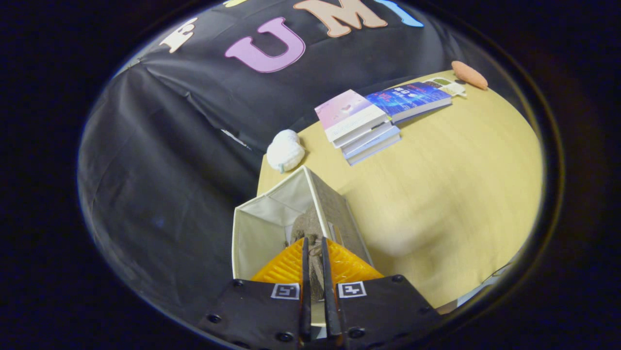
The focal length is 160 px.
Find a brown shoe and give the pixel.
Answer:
(310, 228)

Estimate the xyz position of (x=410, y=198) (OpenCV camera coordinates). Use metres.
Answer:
(0.206, 0.042, 0.298)

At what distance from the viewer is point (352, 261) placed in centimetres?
10.0

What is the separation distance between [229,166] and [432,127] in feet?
2.747

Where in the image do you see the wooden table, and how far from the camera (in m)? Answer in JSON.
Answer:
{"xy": [436, 194], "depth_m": 0.265}

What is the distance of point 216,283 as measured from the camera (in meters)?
0.381

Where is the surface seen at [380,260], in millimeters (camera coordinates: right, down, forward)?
(134, 183, 267)

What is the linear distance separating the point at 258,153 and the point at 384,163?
0.741 m

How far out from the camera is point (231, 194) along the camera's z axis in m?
0.650

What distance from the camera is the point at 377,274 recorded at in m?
0.081

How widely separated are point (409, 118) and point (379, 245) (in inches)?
15.09

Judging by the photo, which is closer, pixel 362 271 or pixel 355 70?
pixel 362 271

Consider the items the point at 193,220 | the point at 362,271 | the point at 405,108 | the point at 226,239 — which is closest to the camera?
the point at 362,271

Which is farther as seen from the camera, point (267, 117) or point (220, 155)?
point (267, 117)

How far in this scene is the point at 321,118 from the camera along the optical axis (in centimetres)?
46.0

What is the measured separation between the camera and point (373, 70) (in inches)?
21.76

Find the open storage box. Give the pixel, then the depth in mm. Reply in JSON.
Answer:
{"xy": [252, 228], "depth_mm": 310}

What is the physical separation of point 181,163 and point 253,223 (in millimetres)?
452

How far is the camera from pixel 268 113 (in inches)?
28.39

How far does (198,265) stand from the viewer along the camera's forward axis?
0.366 meters
